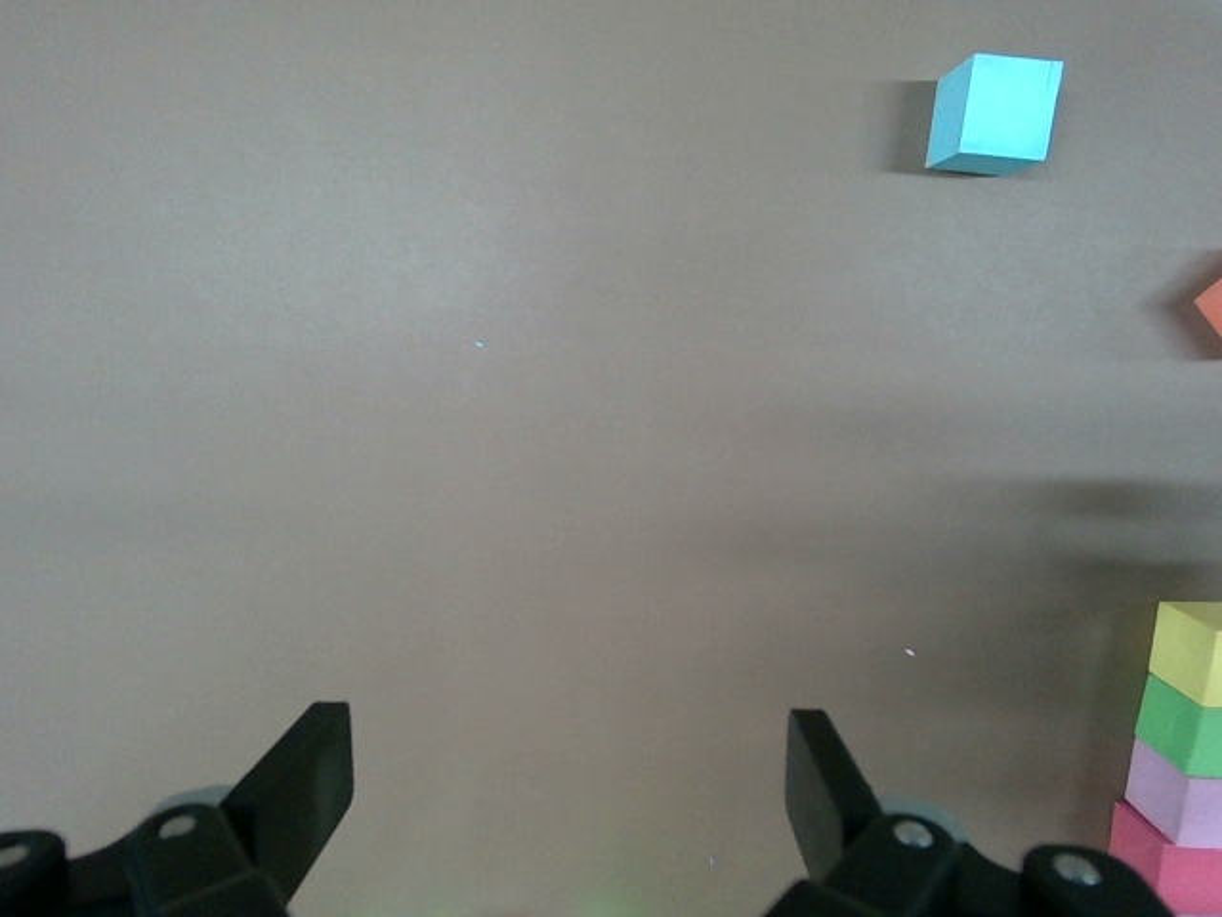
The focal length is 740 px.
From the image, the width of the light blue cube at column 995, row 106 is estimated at 7.9 centimeters.
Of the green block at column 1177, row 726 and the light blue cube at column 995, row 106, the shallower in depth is the light blue cube.
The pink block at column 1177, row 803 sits 59.0 centimeters from the camera.
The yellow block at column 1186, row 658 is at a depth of 58.7 centimeters.
